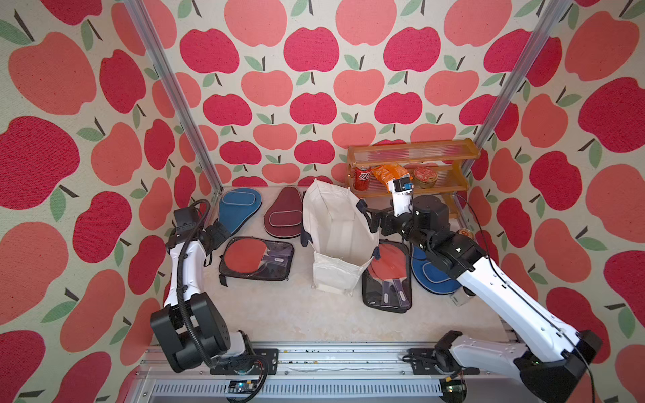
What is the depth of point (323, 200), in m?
0.985
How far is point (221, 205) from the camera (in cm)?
110.9
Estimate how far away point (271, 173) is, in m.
1.214
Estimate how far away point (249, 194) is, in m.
1.157
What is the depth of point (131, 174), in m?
0.705
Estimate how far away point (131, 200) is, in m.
0.700
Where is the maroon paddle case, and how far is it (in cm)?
(284, 213), 106.7 cm
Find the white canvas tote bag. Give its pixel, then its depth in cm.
(333, 228), 106.3 cm
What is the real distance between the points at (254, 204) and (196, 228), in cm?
51.4
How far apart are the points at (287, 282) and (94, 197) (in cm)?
61.2
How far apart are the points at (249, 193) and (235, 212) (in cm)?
11.4
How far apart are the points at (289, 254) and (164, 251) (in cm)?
43.7
